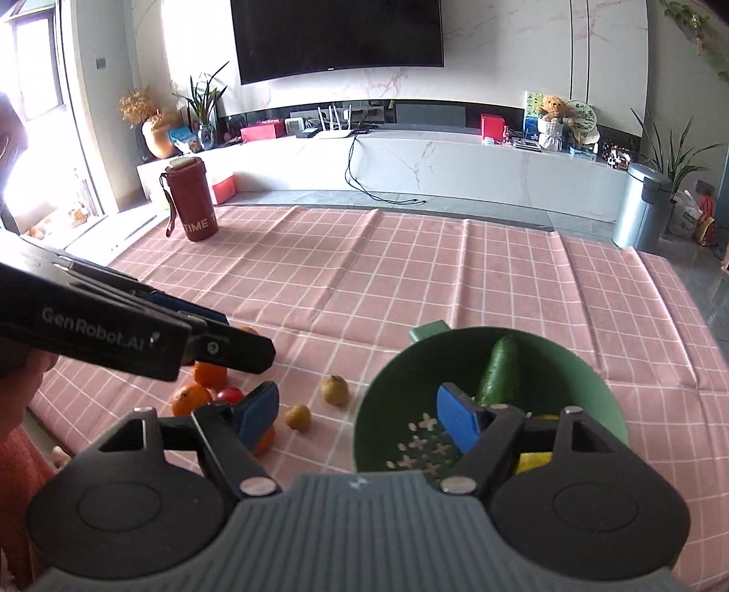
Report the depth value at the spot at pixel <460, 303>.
Around 16.2in.
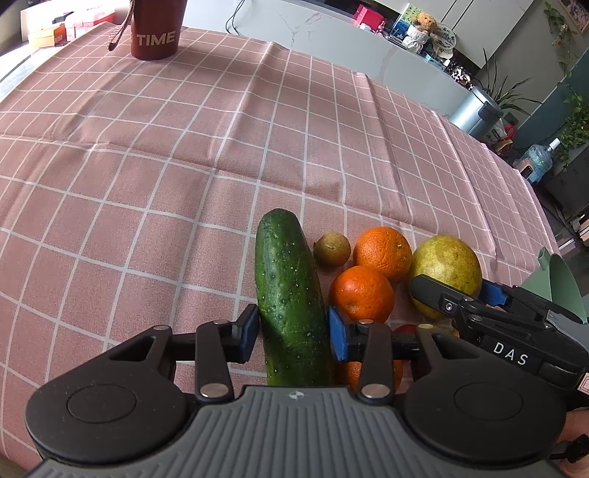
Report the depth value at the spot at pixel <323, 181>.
Around 9.5in.
